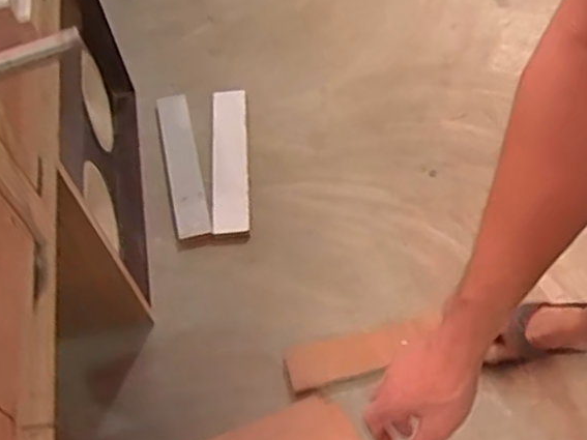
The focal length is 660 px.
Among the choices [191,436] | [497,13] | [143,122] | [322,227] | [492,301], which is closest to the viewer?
[492,301]

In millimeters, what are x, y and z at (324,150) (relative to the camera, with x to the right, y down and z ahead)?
(65, -143, 1377)

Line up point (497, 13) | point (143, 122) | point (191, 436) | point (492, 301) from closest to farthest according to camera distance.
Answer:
point (492, 301), point (191, 436), point (143, 122), point (497, 13)

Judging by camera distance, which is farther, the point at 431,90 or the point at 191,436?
the point at 431,90

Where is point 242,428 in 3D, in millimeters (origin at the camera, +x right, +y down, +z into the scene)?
(-82, 335, 1064)

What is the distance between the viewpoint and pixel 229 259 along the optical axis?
1243mm

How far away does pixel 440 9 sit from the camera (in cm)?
157.5

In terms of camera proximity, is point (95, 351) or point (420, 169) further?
point (420, 169)

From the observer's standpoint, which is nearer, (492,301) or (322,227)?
(492,301)

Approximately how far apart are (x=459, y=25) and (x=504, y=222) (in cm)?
123.4

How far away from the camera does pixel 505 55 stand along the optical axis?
1457 millimetres

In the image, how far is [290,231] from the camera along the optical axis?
50.01 inches

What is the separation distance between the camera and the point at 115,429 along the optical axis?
3.499 ft

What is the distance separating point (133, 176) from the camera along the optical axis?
1313 millimetres

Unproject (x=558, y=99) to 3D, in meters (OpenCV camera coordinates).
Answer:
(0.148, -0.067, 0.367)

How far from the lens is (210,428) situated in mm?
1082

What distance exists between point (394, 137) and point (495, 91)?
0.797ft

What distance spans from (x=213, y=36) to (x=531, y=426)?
107.4cm

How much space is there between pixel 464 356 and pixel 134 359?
81.0 centimetres

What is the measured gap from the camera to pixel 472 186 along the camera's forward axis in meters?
1.278

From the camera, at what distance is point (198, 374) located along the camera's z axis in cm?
113.3

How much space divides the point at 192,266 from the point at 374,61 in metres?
0.640

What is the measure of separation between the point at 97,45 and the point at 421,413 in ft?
3.444
